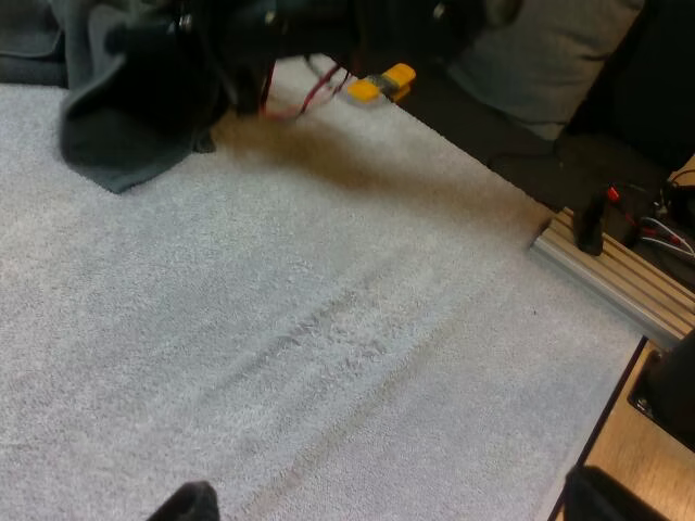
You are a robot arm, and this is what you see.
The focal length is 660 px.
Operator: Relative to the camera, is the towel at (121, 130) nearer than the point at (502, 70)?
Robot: Yes.
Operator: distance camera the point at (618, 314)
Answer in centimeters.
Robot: The point at (618, 314) sits about 55 cm away.
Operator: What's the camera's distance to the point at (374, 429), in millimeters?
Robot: Approximately 398 mm.
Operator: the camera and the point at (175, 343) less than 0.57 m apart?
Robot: Yes.
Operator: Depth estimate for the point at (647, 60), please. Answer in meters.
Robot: The point at (647, 60) sits about 1.18 m away.
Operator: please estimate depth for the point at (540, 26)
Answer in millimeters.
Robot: The depth is 1101 mm.
